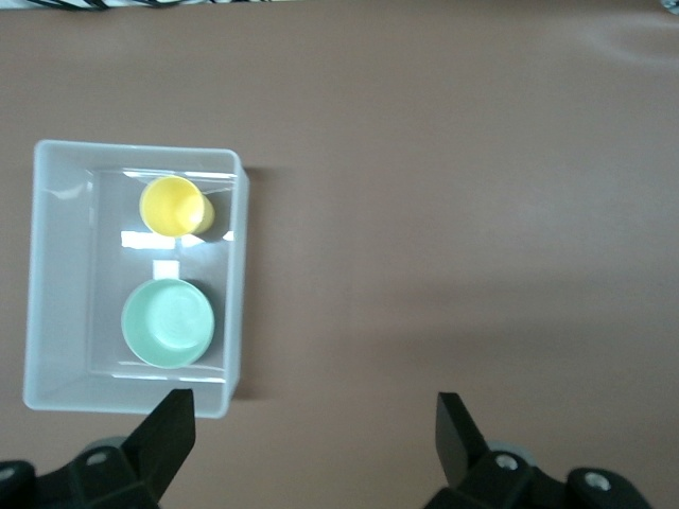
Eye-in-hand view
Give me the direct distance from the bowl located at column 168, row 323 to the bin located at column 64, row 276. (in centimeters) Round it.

15 cm

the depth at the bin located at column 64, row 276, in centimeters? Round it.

54 cm

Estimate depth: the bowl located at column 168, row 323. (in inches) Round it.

23 in

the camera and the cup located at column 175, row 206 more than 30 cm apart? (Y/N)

Y

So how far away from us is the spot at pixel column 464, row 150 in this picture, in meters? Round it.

0.59 m

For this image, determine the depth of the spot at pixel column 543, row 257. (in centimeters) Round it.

60 cm

